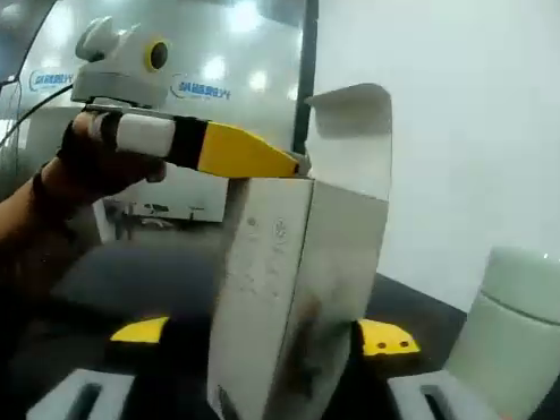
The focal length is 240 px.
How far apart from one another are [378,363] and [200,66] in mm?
997

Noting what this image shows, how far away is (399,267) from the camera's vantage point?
53.9cm

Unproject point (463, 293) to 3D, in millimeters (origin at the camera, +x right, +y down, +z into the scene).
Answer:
(385, 172, 368)

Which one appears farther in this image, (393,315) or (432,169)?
(432,169)

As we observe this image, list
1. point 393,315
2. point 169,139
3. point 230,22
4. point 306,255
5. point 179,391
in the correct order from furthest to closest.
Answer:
1. point 230,22
2. point 393,315
3. point 179,391
4. point 169,139
5. point 306,255

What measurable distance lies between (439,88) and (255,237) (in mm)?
611

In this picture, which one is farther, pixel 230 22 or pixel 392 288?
pixel 230 22

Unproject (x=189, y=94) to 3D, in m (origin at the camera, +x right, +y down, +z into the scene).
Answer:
(-0.332, -0.437, 0.779)

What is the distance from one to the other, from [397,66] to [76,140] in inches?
29.80

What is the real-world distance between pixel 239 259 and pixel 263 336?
4.1 cm

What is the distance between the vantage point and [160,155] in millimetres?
111

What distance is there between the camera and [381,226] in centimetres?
11.0

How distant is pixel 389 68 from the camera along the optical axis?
1.904 ft

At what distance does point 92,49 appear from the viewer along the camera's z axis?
103 mm

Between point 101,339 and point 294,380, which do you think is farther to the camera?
point 101,339

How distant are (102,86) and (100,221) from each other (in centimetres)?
82.9

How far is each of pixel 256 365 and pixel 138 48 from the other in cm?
21.3

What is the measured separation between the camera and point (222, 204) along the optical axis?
2.988 feet

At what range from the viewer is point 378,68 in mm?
622

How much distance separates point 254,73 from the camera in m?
0.873

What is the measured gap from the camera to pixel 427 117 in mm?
480

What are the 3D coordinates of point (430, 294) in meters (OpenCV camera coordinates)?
(0.344, 0.190, 0.442)

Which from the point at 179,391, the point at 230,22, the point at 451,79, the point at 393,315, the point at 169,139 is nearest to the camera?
the point at 169,139
